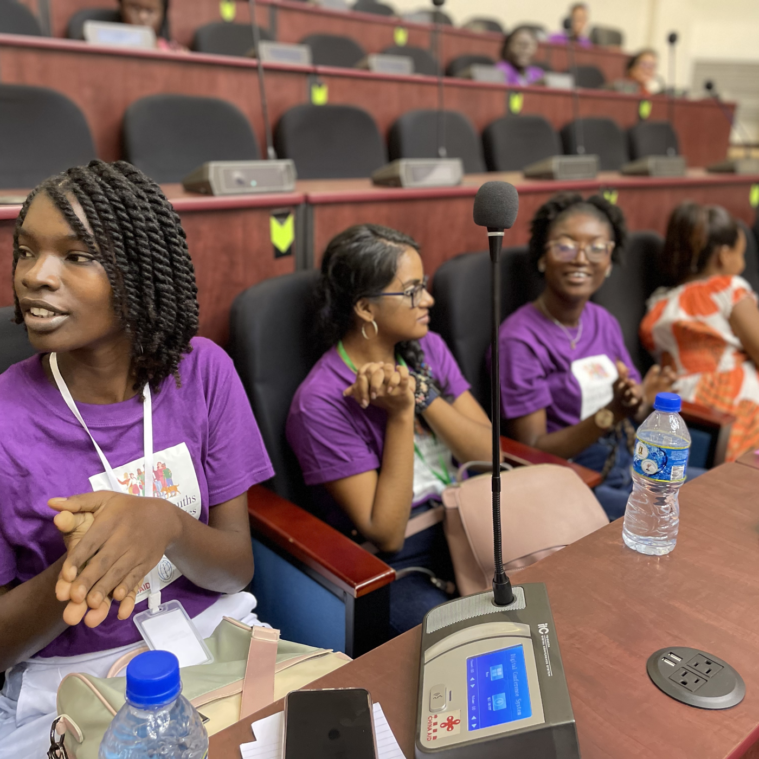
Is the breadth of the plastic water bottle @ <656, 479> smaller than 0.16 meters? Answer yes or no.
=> Yes.
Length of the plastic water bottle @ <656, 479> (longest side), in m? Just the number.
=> 0.23
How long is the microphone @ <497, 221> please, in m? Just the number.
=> 0.48
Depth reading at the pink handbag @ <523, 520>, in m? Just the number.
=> 1.70
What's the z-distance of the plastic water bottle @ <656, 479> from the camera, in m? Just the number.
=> 1.49
